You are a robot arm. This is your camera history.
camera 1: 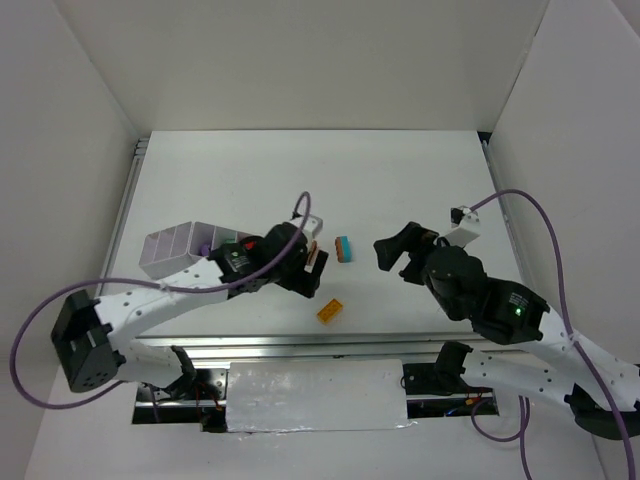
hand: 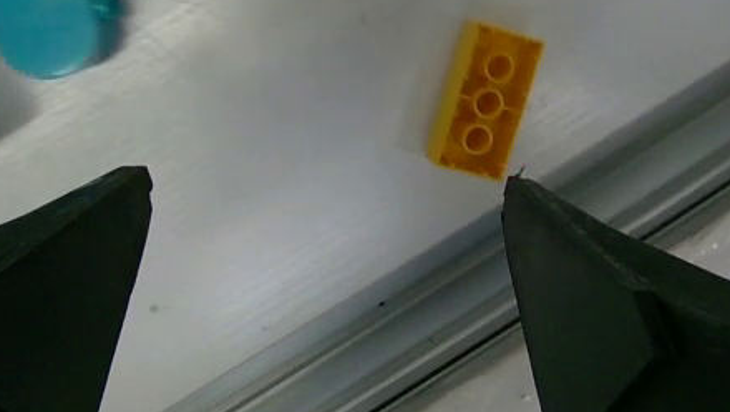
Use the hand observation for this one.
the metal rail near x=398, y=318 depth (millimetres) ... 316
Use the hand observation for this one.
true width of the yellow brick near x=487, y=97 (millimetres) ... 36
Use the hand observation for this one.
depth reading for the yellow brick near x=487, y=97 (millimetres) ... 280
